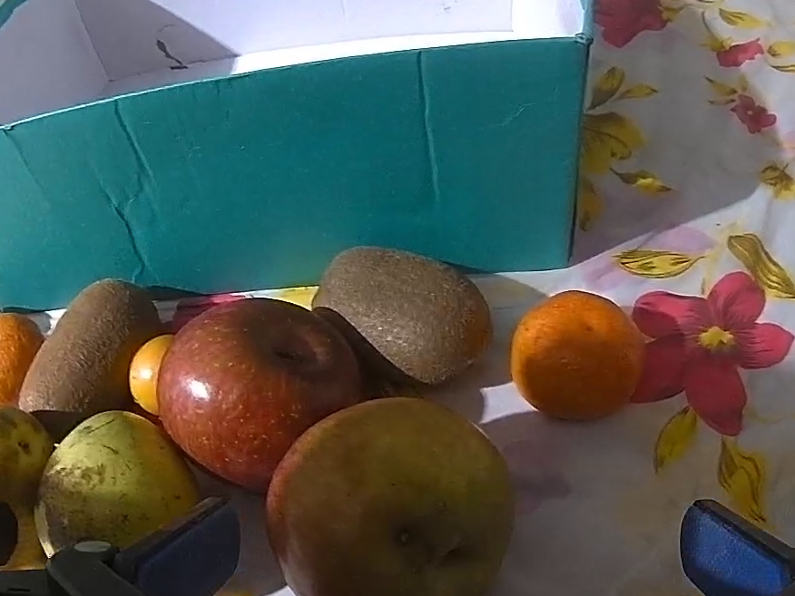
If the red apple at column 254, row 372 tows the brown kiwi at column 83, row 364 behind it, which way is the pair heading in the image, right or left?
Answer:
right
Of the red apple or the brown kiwi, which one would someone be wrong to call the one on the right in this photo?
Answer:
the brown kiwi
